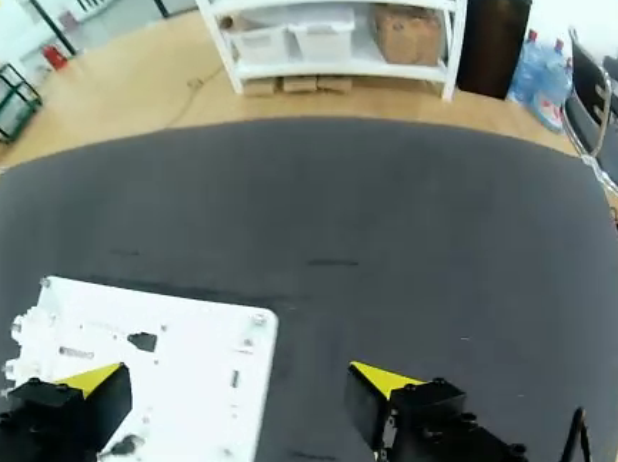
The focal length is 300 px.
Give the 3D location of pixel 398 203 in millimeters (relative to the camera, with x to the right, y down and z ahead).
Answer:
(86, -27, 278)

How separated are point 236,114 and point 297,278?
1.292 m

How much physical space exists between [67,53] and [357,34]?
123.47 inches

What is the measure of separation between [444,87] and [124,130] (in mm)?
1692

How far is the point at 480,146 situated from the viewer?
304 millimetres

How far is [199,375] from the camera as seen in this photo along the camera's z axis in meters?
0.212

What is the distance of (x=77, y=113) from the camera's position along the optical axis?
160.6cm

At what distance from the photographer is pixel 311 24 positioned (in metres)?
1.099

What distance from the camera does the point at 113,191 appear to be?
0.322 meters

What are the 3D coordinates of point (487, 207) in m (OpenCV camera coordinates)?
(0.183, -0.028, 0.268)

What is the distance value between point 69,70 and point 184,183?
3353 mm

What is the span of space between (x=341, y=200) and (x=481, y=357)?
0.621 ft

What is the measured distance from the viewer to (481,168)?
29.0cm

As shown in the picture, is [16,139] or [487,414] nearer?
[487,414]

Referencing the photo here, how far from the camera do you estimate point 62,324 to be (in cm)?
23.9

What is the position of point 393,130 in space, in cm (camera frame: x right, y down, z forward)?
(9.8, -11.4, 32.1)

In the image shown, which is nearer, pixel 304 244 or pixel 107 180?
pixel 304 244

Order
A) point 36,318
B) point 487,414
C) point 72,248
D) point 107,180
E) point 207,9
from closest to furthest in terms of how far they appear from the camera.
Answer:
point 487,414
point 36,318
point 72,248
point 107,180
point 207,9

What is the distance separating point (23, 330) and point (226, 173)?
315mm

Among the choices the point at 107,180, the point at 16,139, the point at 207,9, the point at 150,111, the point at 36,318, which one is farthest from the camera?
the point at 16,139

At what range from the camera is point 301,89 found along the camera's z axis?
53.66 inches

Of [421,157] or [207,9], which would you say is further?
[207,9]

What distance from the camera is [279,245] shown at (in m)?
0.267
